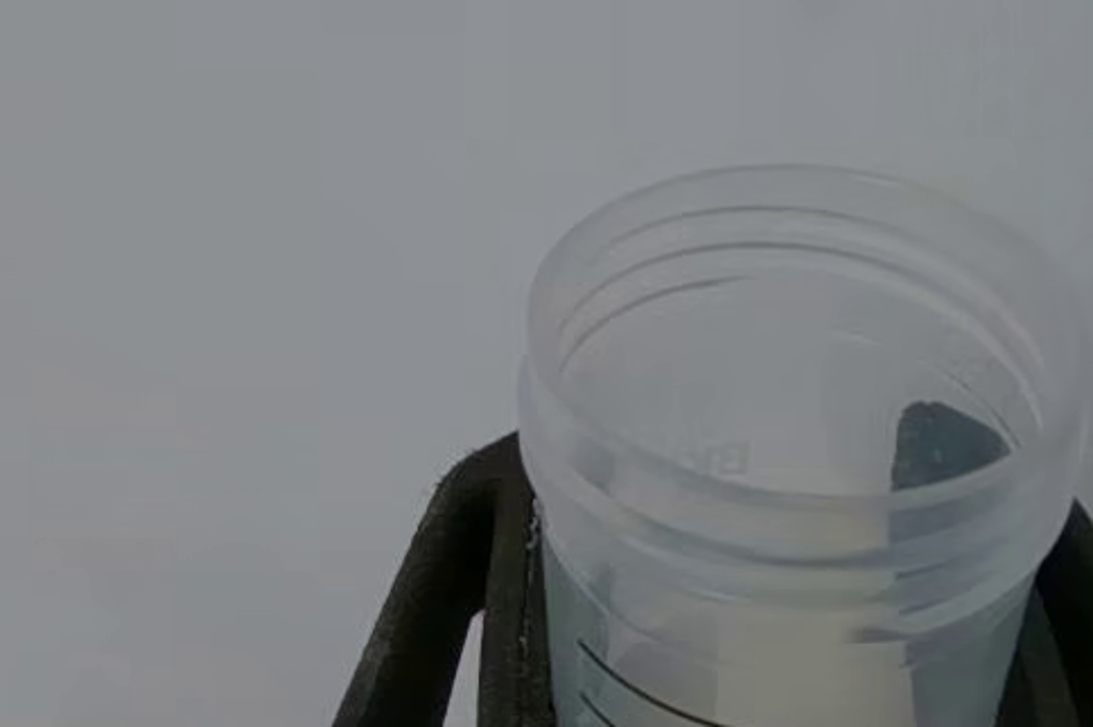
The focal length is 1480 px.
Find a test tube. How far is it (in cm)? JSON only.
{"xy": [784, 599], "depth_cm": 9.1}
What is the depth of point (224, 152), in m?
0.24
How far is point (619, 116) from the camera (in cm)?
24.2
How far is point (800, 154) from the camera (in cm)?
24.8
